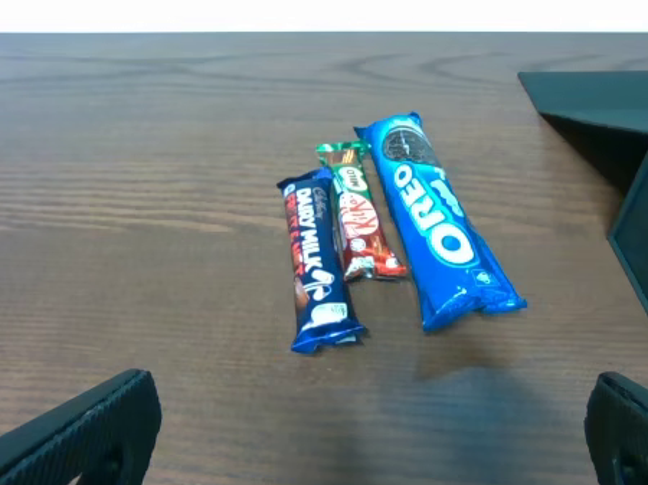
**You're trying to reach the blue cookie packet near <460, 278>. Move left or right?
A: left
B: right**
B

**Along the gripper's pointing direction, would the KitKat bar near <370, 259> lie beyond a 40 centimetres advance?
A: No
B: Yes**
A

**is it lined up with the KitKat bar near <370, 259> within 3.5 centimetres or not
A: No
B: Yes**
A

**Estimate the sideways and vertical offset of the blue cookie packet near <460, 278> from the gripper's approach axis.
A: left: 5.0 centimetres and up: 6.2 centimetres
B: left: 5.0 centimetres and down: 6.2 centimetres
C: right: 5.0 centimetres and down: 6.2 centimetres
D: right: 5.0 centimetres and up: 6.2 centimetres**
C

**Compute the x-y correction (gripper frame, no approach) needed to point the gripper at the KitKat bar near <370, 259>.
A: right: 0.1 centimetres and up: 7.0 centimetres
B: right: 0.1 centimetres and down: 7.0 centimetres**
B

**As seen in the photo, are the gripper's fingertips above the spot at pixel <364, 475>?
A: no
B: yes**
B

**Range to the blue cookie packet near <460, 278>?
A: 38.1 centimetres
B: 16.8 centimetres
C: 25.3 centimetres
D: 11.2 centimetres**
C

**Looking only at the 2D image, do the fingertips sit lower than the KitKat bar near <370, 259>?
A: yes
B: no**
A

